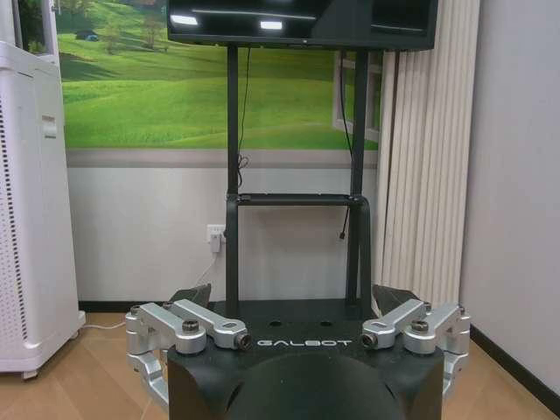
The real-world distance between pixel (110, 245) and pixel (87, 38) is approximately 0.89 metres.
The distance from pixel (171, 164) to pixel (262, 271) is 0.64 metres.
A straight line from pixel (92, 48) to pixel (323, 267) would be 1.38 metres long.
The image puts pixel (323, 267) at a depth of 1.61 metres.
The depth at pixel (87, 38) is 1.41 metres.
